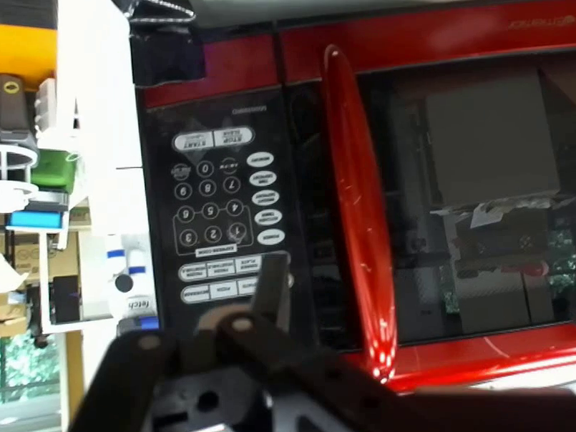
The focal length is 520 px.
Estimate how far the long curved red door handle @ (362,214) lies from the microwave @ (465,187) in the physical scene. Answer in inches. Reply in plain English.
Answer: It's about 4 inches.
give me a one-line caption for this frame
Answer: A dark gripper reaches toward the black keypad of a red microwave, which appears upside down in the wrist camera view.
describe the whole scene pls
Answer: A red and black microwave fills most of the view, shown upside down, with its keypad beside a shiny red handle and a dark glass door. Dark gripper parts come in from the bottom edge. On the left there's a cluttered background with shelves, assorted items and a window with greenery outside.
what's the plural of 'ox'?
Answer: oxen
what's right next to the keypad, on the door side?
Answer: The long red door handle is right next to the keypad.
